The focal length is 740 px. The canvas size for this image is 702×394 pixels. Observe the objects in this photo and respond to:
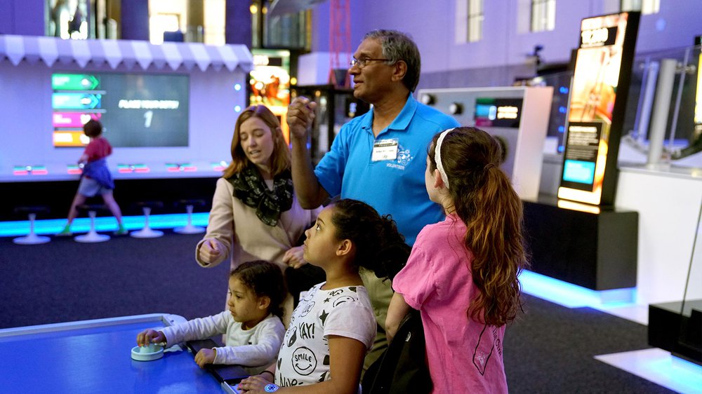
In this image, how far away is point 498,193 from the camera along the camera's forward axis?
168 cm

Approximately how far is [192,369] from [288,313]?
467mm

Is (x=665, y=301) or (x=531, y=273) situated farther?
(x=531, y=273)

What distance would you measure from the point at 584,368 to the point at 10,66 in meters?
8.17

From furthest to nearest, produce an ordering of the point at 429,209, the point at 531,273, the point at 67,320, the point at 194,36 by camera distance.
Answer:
the point at 194,36, the point at 531,273, the point at 67,320, the point at 429,209

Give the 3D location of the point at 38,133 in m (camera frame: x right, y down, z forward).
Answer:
(-4.05, -0.83, 9.59)

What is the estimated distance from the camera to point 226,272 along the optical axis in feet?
22.4

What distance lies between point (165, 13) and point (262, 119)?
1698 cm

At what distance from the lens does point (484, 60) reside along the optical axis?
51.1 ft

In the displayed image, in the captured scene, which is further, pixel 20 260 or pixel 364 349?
pixel 20 260

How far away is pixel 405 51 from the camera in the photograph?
2.44 m

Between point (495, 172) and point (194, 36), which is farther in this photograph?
point (194, 36)

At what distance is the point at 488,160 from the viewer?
1742mm

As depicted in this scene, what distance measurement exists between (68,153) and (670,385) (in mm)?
8038

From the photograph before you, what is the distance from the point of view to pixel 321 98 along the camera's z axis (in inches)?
470

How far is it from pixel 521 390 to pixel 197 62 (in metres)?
7.34

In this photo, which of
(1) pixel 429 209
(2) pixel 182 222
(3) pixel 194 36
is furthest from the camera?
(3) pixel 194 36

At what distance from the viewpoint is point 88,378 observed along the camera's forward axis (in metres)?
1.96

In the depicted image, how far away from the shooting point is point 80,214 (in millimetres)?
9016

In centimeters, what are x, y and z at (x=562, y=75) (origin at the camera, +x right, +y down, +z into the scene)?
(204, -118, 713)

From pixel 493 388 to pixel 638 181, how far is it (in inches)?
178

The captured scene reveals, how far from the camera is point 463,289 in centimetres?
169

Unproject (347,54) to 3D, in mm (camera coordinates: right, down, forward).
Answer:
(-85, -3143, 16250)
